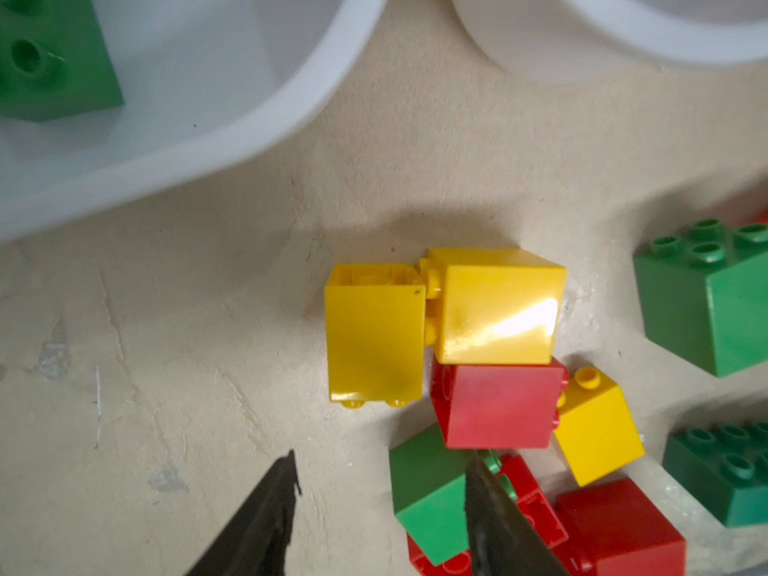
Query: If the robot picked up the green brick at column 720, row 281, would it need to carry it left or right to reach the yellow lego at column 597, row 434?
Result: Left.
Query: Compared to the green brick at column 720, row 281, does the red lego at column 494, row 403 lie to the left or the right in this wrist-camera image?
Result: Left.
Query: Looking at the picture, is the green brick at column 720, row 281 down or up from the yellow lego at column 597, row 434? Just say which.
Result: Up.
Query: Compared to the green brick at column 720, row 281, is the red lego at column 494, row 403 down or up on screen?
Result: Down.
